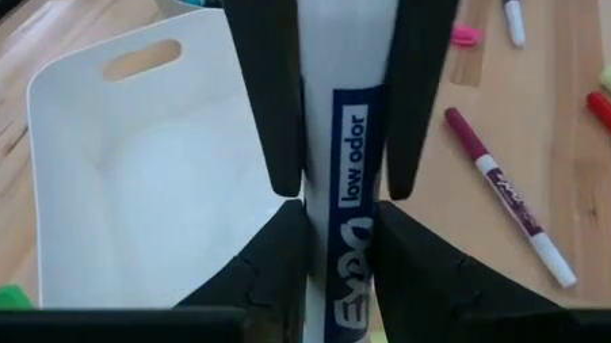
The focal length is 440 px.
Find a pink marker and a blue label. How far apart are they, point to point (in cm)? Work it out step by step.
Pink marker: pixel (539, 241), depth ≈ 25.3 cm
Blue label: pixel (356, 128), depth ≈ 8.5 cm
Gap across the image ≈ 14.1 cm
Depth gap = 25.3 - 8.5 = 16.8 cm
Distance = √(gap across the image² + depth gap²) = √(14.1² + 16.8²) = 21.9 cm
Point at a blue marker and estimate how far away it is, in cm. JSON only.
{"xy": [347, 0], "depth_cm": 7.7}
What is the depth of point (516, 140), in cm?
30.7
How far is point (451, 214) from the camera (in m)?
0.28
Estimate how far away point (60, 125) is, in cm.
28.2
